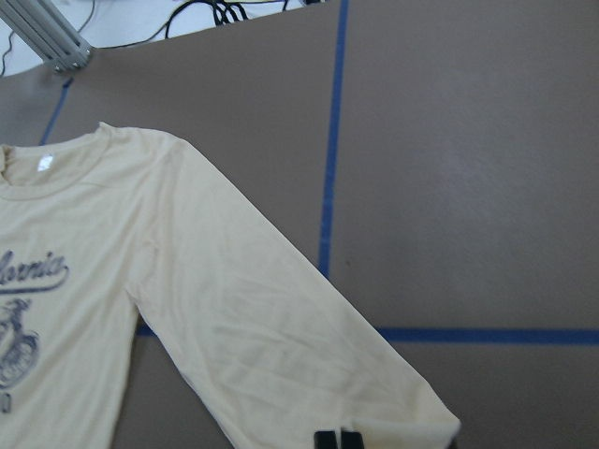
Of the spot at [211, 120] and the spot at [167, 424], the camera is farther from the spot at [211, 120].
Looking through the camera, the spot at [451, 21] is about 0.448 meters away.
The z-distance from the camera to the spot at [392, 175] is 0.381 meters.
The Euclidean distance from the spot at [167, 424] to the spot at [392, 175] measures 0.275 meters.
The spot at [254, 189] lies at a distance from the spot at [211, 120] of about 0.121 meters.
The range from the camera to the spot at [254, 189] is 0.423 meters.
